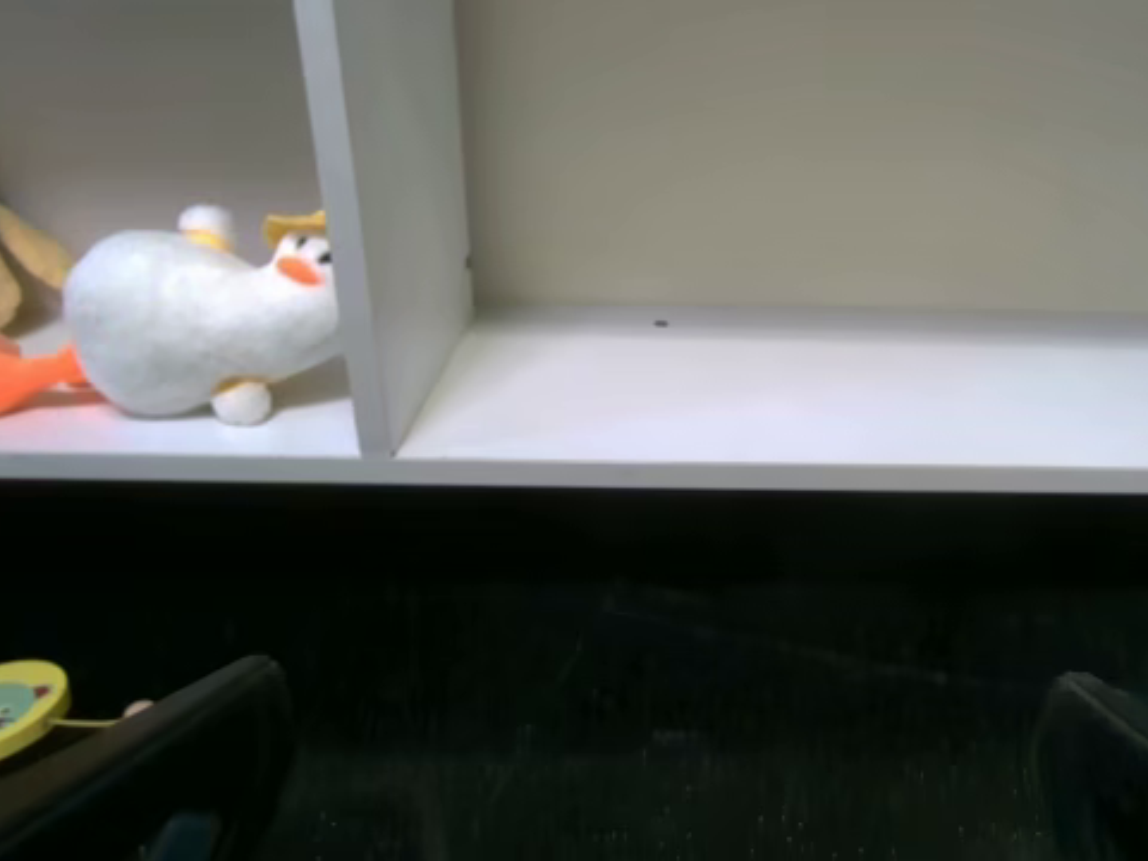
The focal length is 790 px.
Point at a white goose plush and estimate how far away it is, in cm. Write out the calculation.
Pixel: (192, 324)
Endpoints: (136, 415), (139, 233)
Size in pixels = √((139 − 136)² + (415 − 233)²) = 182 px
Real size ≈ 7.8 cm
Depth = focal length × real size ÷ size in pixels = 790 × 7.8 ÷ 182 = 33.9 cm
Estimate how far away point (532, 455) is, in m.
0.31
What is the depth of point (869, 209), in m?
0.46
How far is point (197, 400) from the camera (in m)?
0.34
